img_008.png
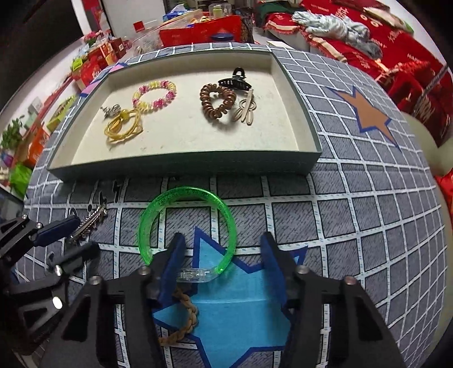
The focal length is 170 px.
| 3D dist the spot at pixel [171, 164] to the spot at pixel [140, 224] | 5.3 cm |
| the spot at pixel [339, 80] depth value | 23.0 cm |
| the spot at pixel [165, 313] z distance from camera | 10.6 cm |
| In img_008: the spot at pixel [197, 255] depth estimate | 12.5 cm |
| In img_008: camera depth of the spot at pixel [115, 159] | 12.2 cm |
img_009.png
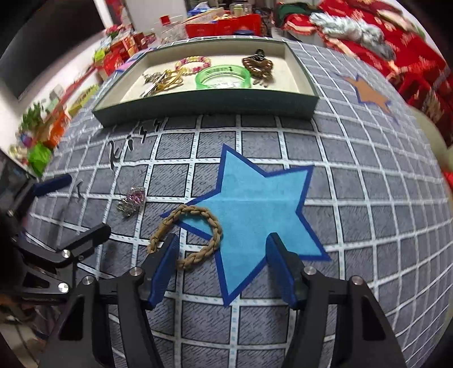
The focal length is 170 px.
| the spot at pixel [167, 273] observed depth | 9.3 cm |
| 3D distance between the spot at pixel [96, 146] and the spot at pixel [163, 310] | 22.3 cm |
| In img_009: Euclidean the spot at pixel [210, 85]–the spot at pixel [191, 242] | 20.2 cm |
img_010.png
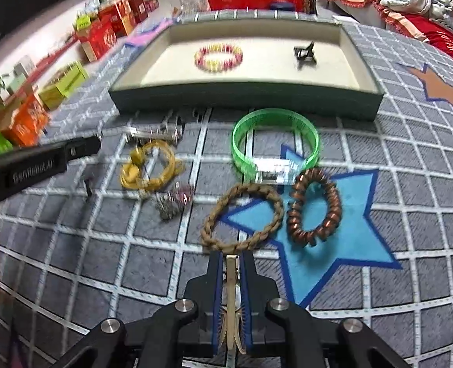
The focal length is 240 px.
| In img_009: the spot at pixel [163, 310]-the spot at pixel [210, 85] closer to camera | The spot at pixel [163, 310] |
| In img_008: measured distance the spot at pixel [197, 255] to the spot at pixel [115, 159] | 10.1 cm |
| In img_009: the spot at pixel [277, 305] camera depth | 10.5 cm |
